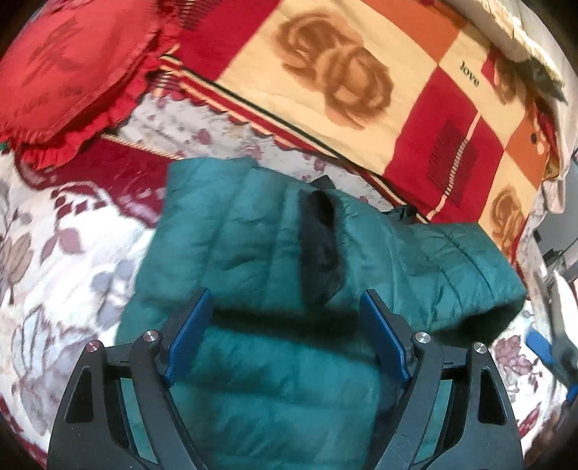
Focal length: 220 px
Find the depth of point [367, 163]. Tell me briefly. Answer: The camera is 285 mm from point [367, 163].
Would you say point [345, 345] sits under 80 mm away from the camera? Answer: no
Find the distance between the teal quilted puffer jacket at [252, 234] and the camera. Tell me briefly. Answer: The camera is 175 mm from the teal quilted puffer jacket at [252, 234].
Check whether the distance from the camera to point [386, 309] is below 190 mm. Answer: yes
Q: distance between point [177, 200] and the teal quilted puffer jacket at [252, 234]? Tell me briefly. Answer: Just about 72 mm.
I want to know how far point [386, 309] is from point [345, 345]. Tell me briefly. Answer: About 88 mm, straight-line.
What depth would a depth sensor at the camera report for point [177, 200]? Tell me briefly. Answer: Looks like 172 mm.
